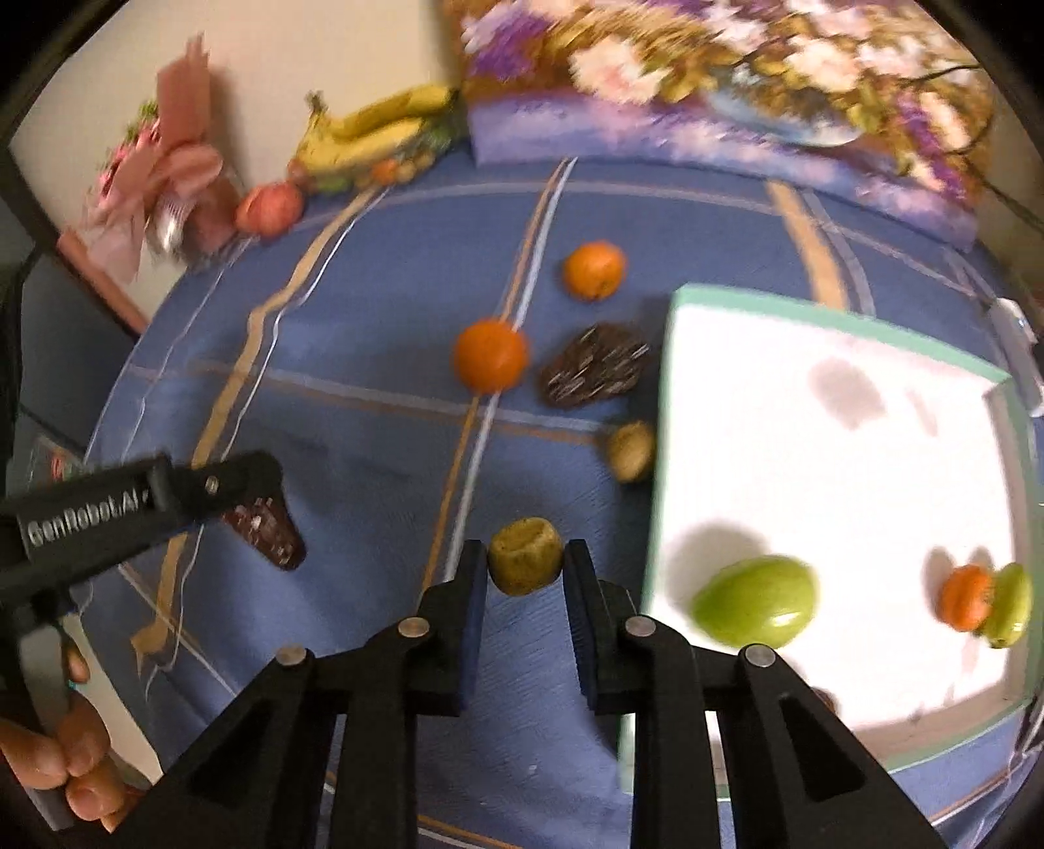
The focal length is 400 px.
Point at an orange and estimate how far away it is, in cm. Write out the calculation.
Pixel: (491, 354)
Edges: (455, 370), (526, 341)
Apparent span = sqrt((526 - 455)^2 + (370 - 341)^2) = 77 px
Physical span ≈ 3.8 cm
Depth = focal length * physical span / apparent span = 400 * 3.8 / 77 = 19.7 cm
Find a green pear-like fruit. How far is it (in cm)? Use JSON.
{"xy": [759, 599], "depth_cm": 11.3}
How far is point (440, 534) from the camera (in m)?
0.183
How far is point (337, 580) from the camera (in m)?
0.181
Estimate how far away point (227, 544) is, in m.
0.204
